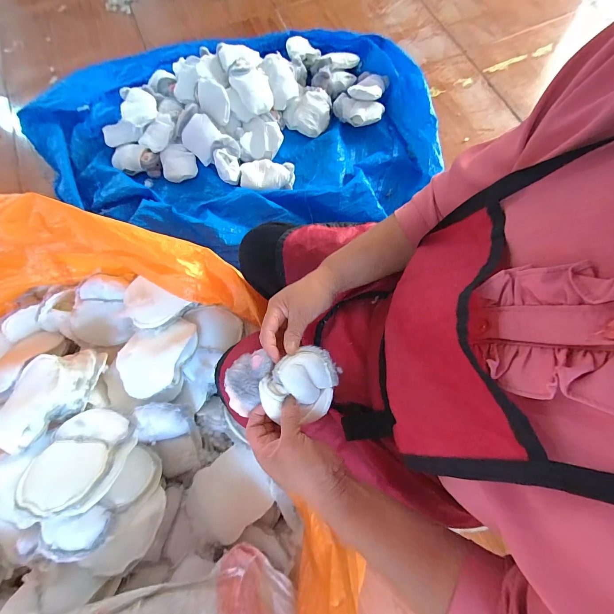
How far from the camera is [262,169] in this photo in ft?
3.315

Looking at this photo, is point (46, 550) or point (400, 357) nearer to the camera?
point (400, 357)

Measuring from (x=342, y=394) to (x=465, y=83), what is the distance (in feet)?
4.495

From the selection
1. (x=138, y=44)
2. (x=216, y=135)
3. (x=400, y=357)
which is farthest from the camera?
(x=138, y=44)

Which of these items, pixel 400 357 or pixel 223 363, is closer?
pixel 400 357

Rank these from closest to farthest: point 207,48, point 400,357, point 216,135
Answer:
point 400,357 < point 216,135 < point 207,48

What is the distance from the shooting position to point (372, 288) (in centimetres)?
47.5

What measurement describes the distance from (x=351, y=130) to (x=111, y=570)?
129.6 centimetres

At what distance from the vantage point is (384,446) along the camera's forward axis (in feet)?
1.319

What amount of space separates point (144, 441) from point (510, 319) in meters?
0.647

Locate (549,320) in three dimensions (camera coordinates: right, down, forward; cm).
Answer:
(14.1, 0.8, 17.1)

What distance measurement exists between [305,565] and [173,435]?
0.337m

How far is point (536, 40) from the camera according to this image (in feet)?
3.924

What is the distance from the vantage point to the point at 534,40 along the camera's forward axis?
1197mm

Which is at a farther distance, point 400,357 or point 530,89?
point 530,89

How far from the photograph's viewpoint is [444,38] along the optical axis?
1.215 m

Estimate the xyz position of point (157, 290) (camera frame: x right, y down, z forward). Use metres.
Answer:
(-0.320, -0.036, 0.632)

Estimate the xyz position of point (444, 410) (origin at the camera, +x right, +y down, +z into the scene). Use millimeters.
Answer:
(112, 84, 238)

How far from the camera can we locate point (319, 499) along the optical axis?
0.302 metres

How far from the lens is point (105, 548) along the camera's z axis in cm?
45.6

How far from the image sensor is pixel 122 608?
40.5 cm

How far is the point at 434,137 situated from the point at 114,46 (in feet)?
4.766

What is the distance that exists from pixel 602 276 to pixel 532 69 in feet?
5.086
